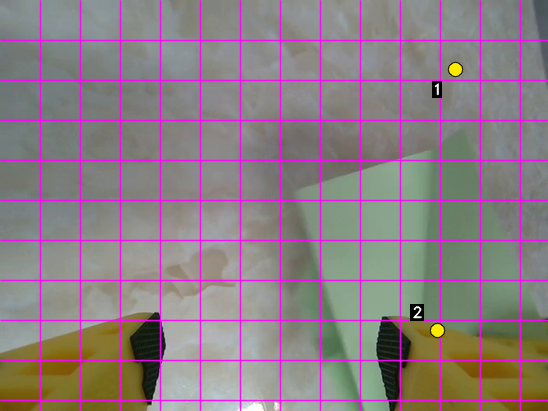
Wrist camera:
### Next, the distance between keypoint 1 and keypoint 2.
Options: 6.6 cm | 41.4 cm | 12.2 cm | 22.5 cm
41.4 cm

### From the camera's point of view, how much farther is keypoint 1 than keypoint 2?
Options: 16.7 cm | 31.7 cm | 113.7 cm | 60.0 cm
31.7 cm

